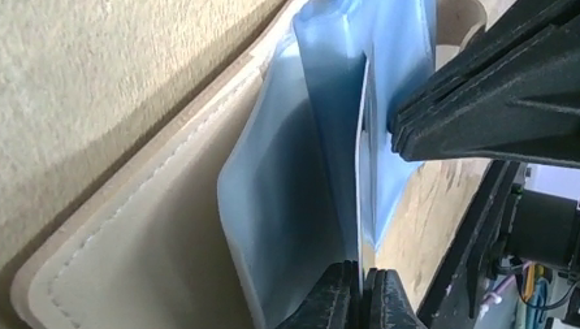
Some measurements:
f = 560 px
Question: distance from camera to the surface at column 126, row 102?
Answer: 0.10 m.

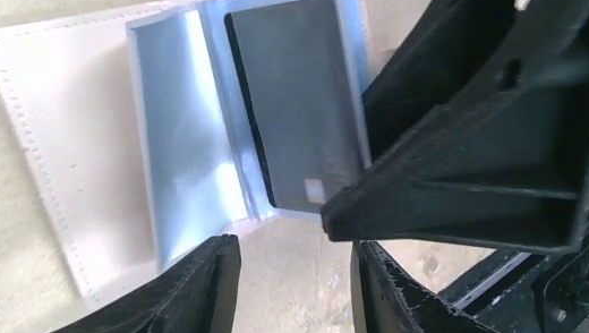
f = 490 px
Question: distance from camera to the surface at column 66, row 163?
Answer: 0.18 m.

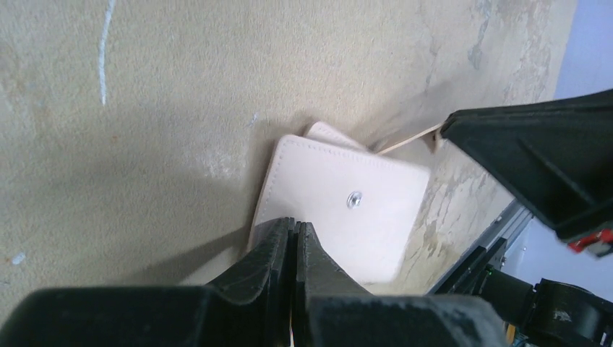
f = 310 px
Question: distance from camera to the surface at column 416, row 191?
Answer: 0.19 m.

